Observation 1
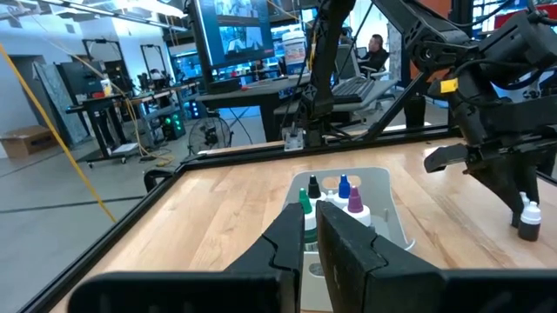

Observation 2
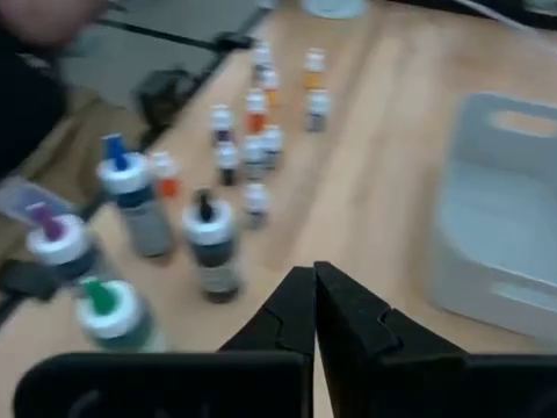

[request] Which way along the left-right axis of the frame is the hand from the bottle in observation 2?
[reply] Right.
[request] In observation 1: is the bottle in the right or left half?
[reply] Right.
